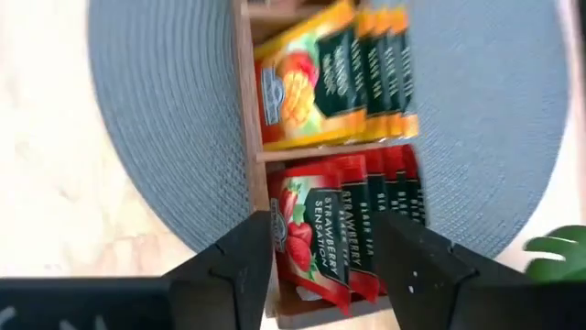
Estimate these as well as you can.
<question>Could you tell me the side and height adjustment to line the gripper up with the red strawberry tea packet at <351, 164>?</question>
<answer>13 millimeters right / 12 millimeters up</answer>
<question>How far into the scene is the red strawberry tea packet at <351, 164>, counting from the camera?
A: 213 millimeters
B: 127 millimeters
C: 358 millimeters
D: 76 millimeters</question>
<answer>B</answer>
